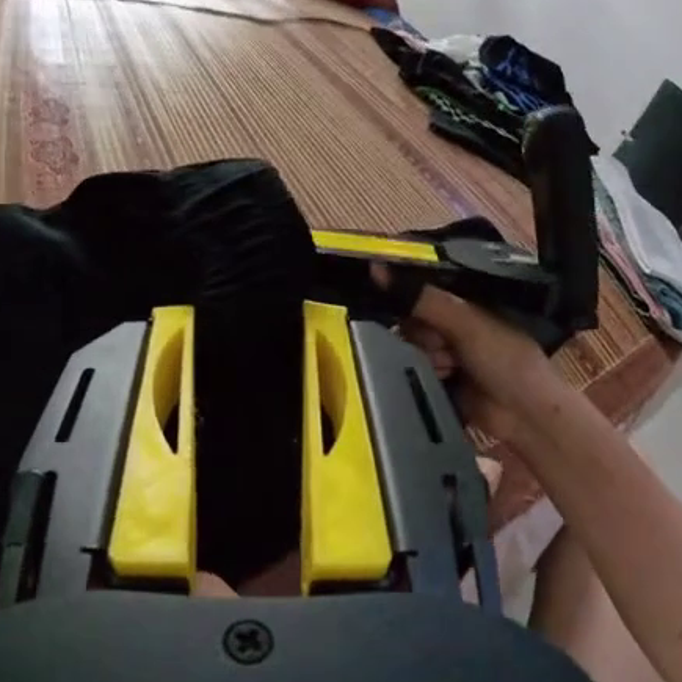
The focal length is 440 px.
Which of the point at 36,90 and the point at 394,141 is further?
the point at 394,141

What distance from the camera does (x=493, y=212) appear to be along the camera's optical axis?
1.148m

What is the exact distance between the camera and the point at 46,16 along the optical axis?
0.897 m

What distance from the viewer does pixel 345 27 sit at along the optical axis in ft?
5.923

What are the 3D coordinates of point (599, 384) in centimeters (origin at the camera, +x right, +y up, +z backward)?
(56.7, -10.0, -90.1)

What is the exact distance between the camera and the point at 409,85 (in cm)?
155.5

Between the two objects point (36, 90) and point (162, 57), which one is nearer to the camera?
point (36, 90)

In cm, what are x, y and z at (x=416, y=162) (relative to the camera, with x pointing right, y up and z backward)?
(21.7, 47.5, -114.8)

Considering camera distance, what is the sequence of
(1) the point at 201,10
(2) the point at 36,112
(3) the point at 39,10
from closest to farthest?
1. (2) the point at 36,112
2. (3) the point at 39,10
3. (1) the point at 201,10

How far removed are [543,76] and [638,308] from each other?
41.30 inches

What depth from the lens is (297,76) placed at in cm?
121.4

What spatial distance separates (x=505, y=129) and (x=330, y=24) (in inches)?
38.36

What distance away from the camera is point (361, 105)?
1254 millimetres

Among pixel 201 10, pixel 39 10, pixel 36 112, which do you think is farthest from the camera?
pixel 201 10

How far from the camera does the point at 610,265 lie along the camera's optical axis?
1251 millimetres

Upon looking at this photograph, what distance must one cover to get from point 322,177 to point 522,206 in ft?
2.258

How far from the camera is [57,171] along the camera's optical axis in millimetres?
592

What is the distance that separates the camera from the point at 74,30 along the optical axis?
89.5 cm

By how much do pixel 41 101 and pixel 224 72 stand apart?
536 mm

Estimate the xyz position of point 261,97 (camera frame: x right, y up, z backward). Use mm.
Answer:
(-187, 628, -1033)

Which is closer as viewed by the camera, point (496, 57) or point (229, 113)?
point (229, 113)

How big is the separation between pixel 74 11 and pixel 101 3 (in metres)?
0.149

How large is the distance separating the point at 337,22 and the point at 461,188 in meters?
1.305
